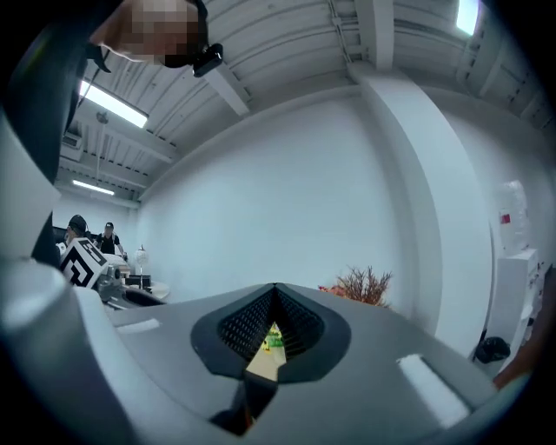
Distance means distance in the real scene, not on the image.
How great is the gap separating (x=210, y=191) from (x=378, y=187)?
63.89 inches

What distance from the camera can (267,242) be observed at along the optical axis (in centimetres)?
106.6

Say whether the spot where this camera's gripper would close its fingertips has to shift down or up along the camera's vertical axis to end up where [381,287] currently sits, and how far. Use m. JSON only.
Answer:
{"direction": "down", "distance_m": 0.200}

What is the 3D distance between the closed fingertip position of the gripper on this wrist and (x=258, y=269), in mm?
1037

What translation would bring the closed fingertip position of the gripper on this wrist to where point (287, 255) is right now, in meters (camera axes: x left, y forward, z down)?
(-0.080, 0.874, 0.219)

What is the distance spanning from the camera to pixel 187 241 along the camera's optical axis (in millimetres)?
1487

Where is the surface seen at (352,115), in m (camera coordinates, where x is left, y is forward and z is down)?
(-0.654, 0.885, -0.934)

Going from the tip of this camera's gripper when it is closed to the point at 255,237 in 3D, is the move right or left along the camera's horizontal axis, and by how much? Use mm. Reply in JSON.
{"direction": "left", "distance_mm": 188}

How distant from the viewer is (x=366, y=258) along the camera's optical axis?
0.758 m

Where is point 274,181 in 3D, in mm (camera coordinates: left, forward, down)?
(30, 1107, -340)

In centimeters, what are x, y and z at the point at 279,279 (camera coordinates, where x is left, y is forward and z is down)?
(-0.7, 97.9, 46.4)

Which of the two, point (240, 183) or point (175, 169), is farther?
point (175, 169)

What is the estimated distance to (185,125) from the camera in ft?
4.984

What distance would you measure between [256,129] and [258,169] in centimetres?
53.6

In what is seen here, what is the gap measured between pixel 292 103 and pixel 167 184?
2.395 meters

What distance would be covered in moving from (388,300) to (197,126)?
297.8cm

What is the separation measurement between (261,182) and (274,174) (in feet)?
0.459

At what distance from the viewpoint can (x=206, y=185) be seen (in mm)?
1458

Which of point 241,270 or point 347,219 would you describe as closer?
point 347,219

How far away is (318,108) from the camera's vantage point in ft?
3.322

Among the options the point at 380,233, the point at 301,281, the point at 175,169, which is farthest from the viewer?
the point at 175,169

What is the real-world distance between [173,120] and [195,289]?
2.419m

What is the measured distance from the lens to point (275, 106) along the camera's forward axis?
44.50 inches

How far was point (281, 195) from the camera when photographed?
1.069m

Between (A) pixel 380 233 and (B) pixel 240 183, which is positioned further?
(B) pixel 240 183

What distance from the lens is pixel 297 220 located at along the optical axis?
98.8 cm

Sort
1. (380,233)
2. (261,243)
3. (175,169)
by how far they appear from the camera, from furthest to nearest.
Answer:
(175,169)
(261,243)
(380,233)
